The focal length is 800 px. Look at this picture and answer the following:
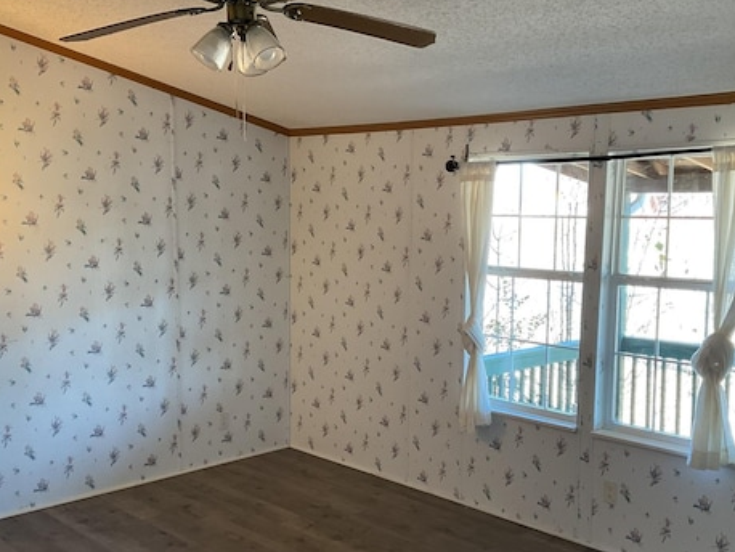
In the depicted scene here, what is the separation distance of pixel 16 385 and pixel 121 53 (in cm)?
197

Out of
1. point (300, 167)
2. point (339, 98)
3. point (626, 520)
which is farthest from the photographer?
point (300, 167)

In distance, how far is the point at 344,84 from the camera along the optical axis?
445cm

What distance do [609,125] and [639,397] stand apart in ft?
4.61

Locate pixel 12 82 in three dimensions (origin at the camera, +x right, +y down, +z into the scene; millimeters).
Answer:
(-1948, -1059, 4548)

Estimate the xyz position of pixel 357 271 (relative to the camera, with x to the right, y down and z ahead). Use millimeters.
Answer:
(-69, -26, 5443)

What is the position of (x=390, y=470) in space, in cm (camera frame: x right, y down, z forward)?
(15, 129, 525)

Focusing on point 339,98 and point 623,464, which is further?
point 339,98

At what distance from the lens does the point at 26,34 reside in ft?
14.9

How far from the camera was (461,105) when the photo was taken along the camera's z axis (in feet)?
14.6

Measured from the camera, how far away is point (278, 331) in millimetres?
5933

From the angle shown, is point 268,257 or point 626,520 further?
point 268,257

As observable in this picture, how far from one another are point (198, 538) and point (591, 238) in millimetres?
2619

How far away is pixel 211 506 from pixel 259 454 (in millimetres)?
1050

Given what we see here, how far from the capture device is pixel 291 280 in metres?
5.98

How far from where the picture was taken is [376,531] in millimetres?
4346

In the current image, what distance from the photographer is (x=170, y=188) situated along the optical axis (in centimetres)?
523

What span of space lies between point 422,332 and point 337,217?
1.08 meters

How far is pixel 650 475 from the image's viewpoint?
390cm

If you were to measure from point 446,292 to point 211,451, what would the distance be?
6.67 ft

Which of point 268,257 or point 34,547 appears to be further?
point 268,257

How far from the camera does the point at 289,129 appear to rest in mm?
5817

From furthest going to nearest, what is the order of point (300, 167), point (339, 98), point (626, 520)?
1. point (300, 167)
2. point (339, 98)
3. point (626, 520)
